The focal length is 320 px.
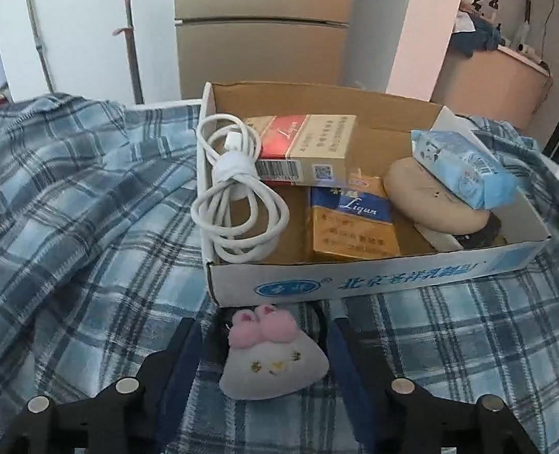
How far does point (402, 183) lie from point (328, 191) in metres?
0.052

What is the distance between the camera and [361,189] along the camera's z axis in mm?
202

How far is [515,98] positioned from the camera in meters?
1.199

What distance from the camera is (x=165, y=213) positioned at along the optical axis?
199mm

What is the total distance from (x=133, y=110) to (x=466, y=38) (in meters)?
1.305

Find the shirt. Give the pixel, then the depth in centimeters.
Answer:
(34, 225), 15.3 centimeters

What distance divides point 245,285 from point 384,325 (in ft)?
0.269

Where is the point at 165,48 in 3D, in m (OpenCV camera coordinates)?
(-0.498, -0.813, 1.190)

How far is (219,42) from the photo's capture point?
2.641 ft

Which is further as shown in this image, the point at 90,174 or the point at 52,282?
the point at 90,174

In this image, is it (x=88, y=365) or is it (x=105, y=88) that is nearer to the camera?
(x=88, y=365)

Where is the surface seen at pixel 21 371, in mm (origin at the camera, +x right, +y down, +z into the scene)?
(-130, 71, 107)

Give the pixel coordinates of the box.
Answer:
(368,280)

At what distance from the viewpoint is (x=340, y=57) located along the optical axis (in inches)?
35.85

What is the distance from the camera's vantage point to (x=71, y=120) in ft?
0.801

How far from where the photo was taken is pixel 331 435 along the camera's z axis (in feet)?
0.381

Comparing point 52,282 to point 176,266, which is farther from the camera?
point 176,266

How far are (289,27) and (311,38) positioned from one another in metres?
0.077

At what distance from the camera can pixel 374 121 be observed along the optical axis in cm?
29.0

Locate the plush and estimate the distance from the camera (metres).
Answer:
(273, 361), 0.119 metres
